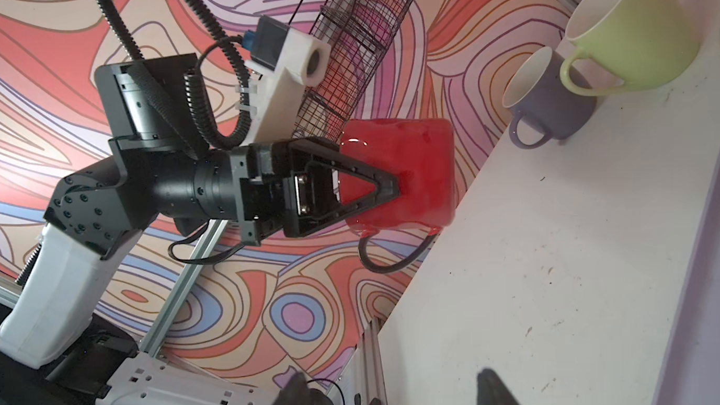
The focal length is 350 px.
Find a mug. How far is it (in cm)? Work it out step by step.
Pixel: (631, 31)
Edges: (583, 0), (659, 85)
Span in the image = √((659 - 583)² + (85 - 0)²) = 114 px
Actual span ≈ 11.8 cm
Distance = focal length × actual span / span in the image = 350 × 11.8 / 114 = 36.2 cm
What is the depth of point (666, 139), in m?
0.326
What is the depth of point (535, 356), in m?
0.332
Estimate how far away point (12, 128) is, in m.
0.624
